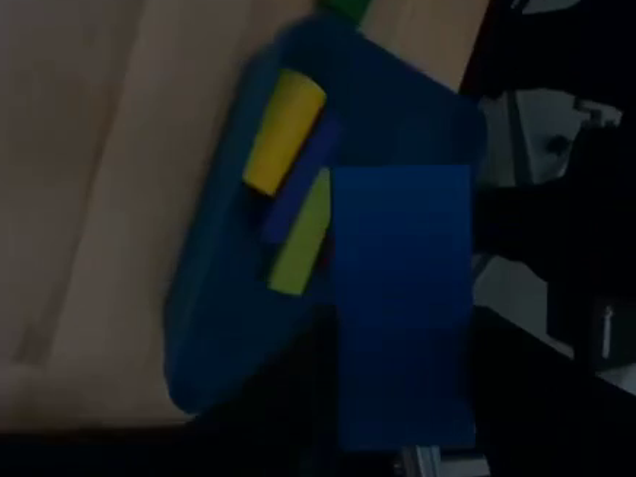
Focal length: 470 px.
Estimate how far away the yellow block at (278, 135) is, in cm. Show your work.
Actual size ≈ 6.0 cm
Endpoints: (253, 187), (307, 77)
Size in pixels = √((307 - 253)² + (187 - 77)²) = 123 px
Distance = focal length × actual size / size in pixels = 470 × 6.0 / 123 = 22.9 cm
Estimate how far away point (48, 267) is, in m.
0.22
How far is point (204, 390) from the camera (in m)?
0.24
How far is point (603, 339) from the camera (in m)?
1.01
